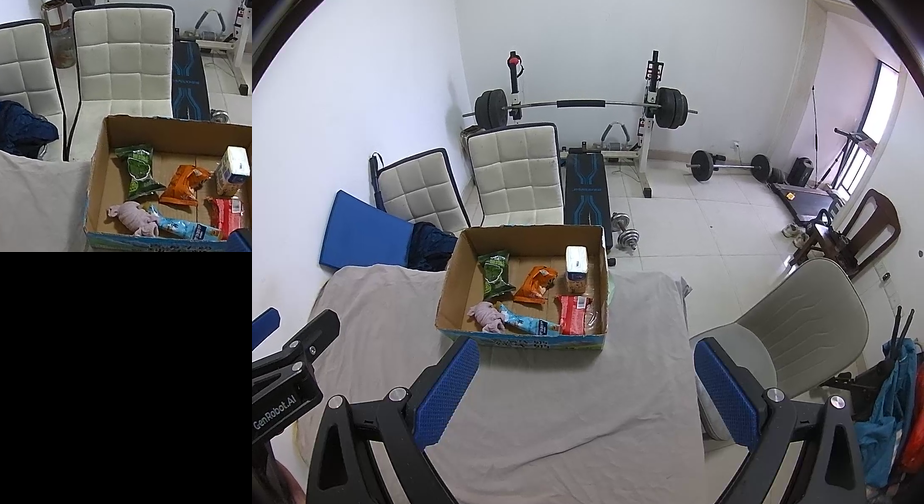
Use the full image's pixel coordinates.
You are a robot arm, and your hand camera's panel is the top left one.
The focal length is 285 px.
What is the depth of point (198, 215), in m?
0.553
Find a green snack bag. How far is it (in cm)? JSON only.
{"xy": [139, 172], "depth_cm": 57.6}
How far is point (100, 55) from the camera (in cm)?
111.1
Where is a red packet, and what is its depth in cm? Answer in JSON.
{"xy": [227, 214], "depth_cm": 51.4}
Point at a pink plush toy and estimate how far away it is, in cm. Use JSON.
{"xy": [134, 216], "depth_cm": 51.3}
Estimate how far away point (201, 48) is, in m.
2.178
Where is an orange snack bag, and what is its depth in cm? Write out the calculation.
Location: (185, 184)
Edge pixels: (176, 205), (194, 165)
Size in pixels = √((194 - 176)² + (205 - 165)²) = 44 px
True size ≈ 9.1 cm
Depth = focal length · true size / size in pixels = 285 · 9.1 / 44 = 58.9 cm
